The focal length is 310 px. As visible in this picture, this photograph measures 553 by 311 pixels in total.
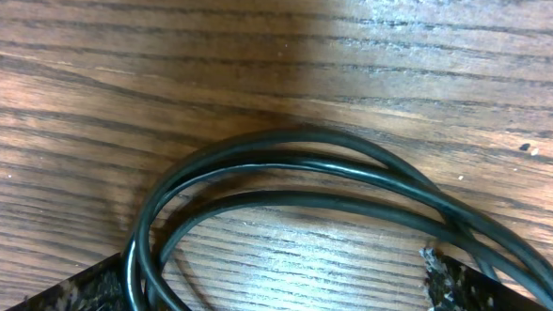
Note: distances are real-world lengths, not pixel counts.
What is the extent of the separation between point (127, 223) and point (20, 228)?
0.112ft

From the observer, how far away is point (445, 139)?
7.8cm

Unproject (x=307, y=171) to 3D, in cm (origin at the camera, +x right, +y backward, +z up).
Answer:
(0.8, -8.3, -0.4)

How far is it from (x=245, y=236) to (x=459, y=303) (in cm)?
6.1

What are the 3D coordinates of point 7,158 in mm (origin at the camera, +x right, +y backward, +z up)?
(-74, -86, -1)

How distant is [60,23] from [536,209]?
0.437 ft

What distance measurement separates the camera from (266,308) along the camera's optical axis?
0.332 feet

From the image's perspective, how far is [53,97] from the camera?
0.260 feet

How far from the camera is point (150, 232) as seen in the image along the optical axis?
0.092m

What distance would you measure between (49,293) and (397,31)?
0.320 feet

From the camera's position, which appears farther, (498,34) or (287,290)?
(287,290)

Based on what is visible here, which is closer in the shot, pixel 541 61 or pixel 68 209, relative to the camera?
pixel 541 61

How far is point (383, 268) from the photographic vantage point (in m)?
0.093

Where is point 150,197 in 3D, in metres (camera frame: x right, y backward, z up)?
(-0.035, -0.086, -0.012)

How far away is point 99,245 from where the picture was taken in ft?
0.311

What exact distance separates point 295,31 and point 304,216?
0.050 m

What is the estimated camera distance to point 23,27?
74mm

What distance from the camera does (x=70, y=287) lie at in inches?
2.77

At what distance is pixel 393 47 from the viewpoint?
7.1 centimetres
